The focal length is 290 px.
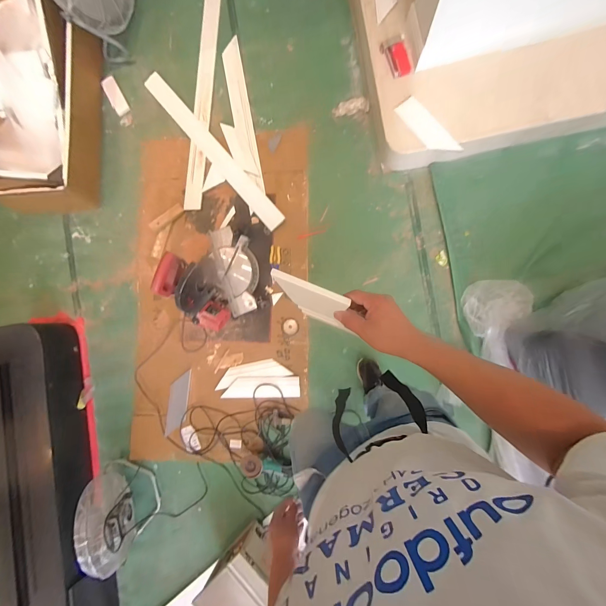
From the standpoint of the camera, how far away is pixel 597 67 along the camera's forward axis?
122.4cm

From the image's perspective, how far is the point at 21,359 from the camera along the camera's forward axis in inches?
55.90

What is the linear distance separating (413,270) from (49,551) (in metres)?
2.223

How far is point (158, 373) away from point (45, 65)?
1.609 metres

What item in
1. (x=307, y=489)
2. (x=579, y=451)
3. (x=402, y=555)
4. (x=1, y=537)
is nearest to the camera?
(x=402, y=555)

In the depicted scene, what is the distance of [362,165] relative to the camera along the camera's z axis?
146.1cm

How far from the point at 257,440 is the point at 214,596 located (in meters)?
0.587

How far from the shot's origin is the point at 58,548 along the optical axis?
1423 mm

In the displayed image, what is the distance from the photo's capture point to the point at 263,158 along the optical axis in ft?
5.059

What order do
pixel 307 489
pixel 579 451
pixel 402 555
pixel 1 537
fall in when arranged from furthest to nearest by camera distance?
pixel 1 537 → pixel 307 489 → pixel 579 451 → pixel 402 555

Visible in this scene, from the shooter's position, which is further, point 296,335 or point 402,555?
point 296,335

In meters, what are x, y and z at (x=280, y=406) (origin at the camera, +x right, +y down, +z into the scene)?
(-0.111, 0.518, 1.473)

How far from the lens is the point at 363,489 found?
0.383 m

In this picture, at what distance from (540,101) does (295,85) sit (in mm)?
1152

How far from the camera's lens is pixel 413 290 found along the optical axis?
1437 millimetres

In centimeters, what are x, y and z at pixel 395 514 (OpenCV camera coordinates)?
(8.9, 20.3, 28.2)

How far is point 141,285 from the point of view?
1592 millimetres

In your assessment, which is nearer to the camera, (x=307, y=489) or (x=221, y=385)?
(x=307, y=489)

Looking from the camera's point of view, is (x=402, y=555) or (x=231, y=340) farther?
(x=231, y=340)

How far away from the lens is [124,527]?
125.4 centimetres

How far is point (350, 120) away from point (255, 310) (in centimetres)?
107.5

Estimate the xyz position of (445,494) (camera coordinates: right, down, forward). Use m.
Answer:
(0.131, 0.177, 0.271)

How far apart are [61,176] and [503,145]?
84.92 inches
